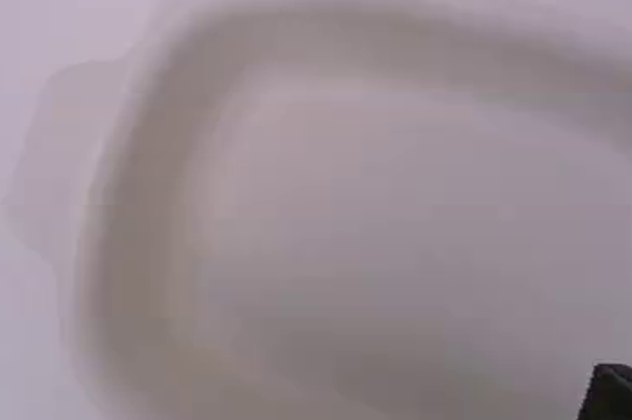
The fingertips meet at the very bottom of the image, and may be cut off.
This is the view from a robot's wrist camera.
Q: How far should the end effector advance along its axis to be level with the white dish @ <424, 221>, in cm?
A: Around 12.0 cm to go.
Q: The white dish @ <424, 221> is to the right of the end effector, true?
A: yes
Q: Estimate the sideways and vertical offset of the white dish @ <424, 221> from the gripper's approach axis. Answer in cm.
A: It's 5.5 cm right and 4.2 cm down.
